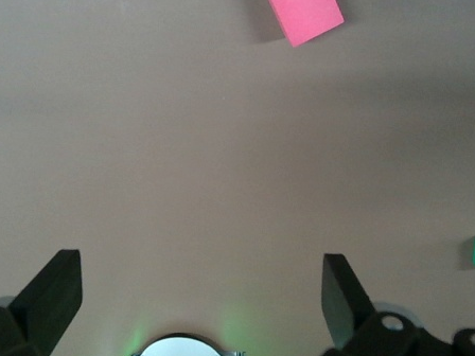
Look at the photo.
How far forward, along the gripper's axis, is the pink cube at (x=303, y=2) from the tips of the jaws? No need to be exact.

27 cm

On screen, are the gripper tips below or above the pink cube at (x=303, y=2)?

below

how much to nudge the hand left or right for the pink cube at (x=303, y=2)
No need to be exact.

right: 9 cm

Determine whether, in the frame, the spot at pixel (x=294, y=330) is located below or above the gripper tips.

below

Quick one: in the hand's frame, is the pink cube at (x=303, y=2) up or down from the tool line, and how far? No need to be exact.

up: 16 cm

